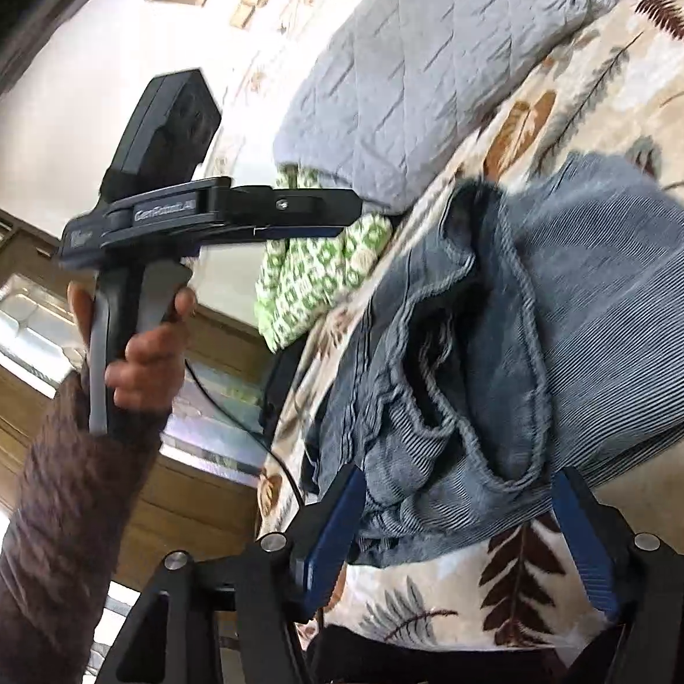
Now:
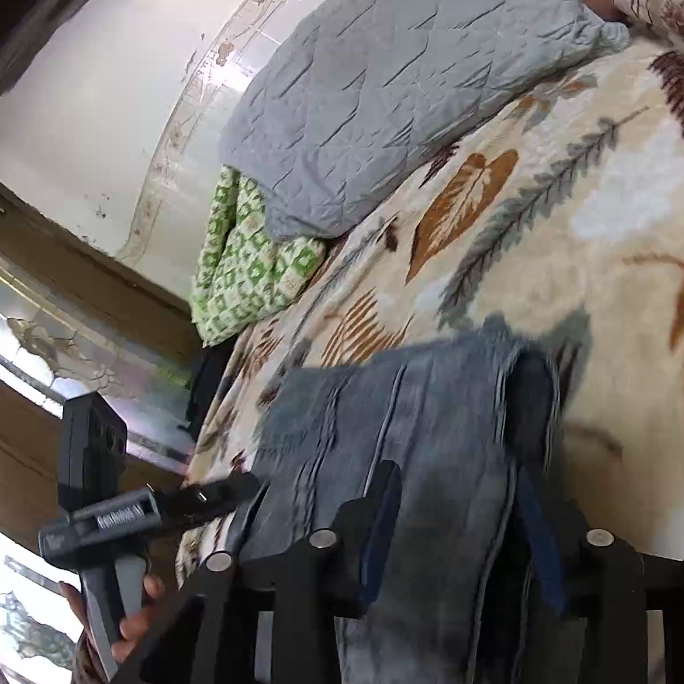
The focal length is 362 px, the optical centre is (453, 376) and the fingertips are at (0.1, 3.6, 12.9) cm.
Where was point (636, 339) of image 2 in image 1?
out of view
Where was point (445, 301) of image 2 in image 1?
[529, 177]
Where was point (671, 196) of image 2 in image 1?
[677, 65]
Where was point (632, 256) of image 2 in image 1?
[665, 100]
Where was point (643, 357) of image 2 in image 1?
out of view
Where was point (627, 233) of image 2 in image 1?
[655, 92]
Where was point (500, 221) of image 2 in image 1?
[557, 126]
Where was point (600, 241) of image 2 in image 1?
[639, 104]
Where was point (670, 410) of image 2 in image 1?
out of view
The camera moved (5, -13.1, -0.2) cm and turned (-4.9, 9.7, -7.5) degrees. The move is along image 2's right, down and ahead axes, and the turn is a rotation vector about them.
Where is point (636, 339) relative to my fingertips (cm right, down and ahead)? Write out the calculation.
Same point in image 1: out of view, so can't triangulate
Estimated depth ≈ 16.4 cm
Right of the camera ≈ 9.2 cm
Down from the camera ≈ -1.9 cm
From the fingertips = (right, down, depth) - fingertips = (9.2, -1.9, 16.4) - (0.1, 3.6, 12.9) = (9.1, -5.5, 3.5) cm
Is that point where the fingertips would close? no
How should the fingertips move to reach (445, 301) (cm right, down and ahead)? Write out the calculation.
Same point in image 1: (529, 177)
Lens distortion: too large to triangulate
Estimated depth ≈ 27.3 cm
Right of the camera = (x - centre x) * depth / focal length = (445 - 453) * 27.3 / 362 = -0.6 cm
Down from the camera = (y - centre y) * depth / focal length = (301 - 376) * 27.3 / 362 = -5.7 cm
From the fingertips = (right, down, depth) - fingertips = (-0.6, -5.7, 27.3) - (0.1, 3.6, 12.9) = (-0.7, -9.3, 14.4) cm
Is that point where the fingertips would close? no
